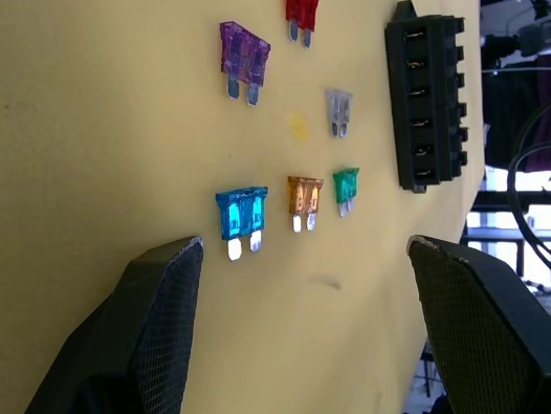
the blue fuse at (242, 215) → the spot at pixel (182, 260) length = 3.7 cm
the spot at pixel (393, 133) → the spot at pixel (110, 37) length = 18.9 cm
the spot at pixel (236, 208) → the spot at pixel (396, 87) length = 16.0 cm
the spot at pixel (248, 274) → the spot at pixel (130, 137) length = 5.1 cm
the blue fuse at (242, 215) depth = 11.2 cm
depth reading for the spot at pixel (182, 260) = 7.7 cm
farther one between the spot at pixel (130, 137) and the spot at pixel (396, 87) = The spot at pixel (396, 87)
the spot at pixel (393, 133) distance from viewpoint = 24.1 cm
